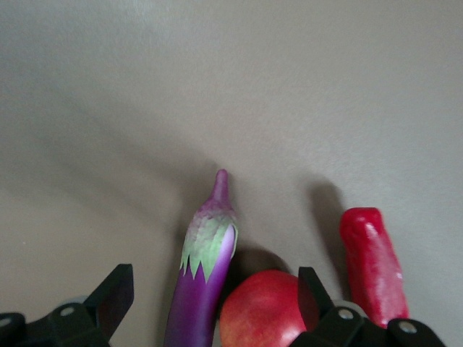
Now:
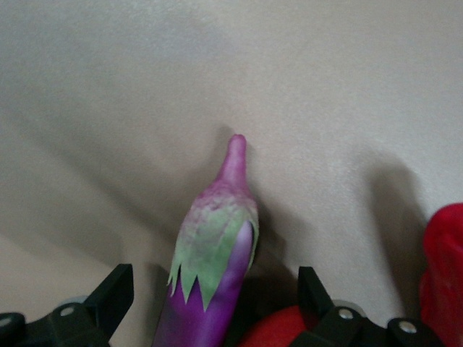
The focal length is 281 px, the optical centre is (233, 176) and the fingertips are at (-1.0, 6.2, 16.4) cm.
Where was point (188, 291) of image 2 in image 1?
[195, 272]
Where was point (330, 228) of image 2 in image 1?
[286, 225]
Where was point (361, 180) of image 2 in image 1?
[304, 193]
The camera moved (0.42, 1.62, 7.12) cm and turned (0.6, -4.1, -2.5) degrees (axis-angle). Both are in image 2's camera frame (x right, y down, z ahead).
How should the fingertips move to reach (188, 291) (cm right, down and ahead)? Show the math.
Match in image 1: (195, 272)
Lens distortion: small
With the camera's turn undone = (195, 272) rotated by (-0.6, 4.1, 2.5) degrees = (211, 273)
Shift in x = 211 - 188 = 23 px
Pixels from centre = 211 - 233 = -22 px
Depth = (focal length * move right - pixels from centre * move ahead) / shift = (281 * 0.42 - (-22) * 7.12) / 23 = (118.02 - (-156.64)) / 23 = 274.66 / 23 = 11.9 cm
Right of the camera = (x - centre x) * depth / focal length = (188 - 233) * 11.9 / 281 = -1.9 cm
Down from the camera = (y - centre y) * depth / focal length = (291 - 176) * 11.9 / 281 = 4.9 cm
Offset = (right, down, depth) - fingertips = (-1.9, 4.9, 11.9) - (-1.0, 6.2, 16.4) = (-0.9, -1.3, -4.5) cm
Is that point where the fingertips would close? maybe
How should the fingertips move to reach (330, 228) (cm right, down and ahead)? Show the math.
Match in image 1: (286, 225)
Lens distortion: small
With the camera's turn undone = (286, 225) rotated by (-0.6, 4.1, 2.5) degrees = (305, 232)
Shift in x = 305 - 330 = -25 px
Pixels from centre = 305 - 233 = 72 px
Depth = (focal length * move right - pixels from centre * move ahead) / shift = (281 * 0.42 - 72 * 7.12) / (-25) = (118.02 - 512.64) / (-25) = -394.62 / (-25) = 15.8 cm
Right of the camera = (x - centre x) * depth / focal length = (330 - 233) * 15.8 / 281 = 5.5 cm
Down from the camera = (y - centre y) * depth / focal length = (228 - 176) * 15.8 / 281 = 2.9 cm
Offset = (right, down, depth) - fingertips = (5.5, 2.9, 15.8) - (-1.0, 6.2, 16.4) = (6.5, -3.3, -0.6) cm
Is that point where the fingertips would close? no
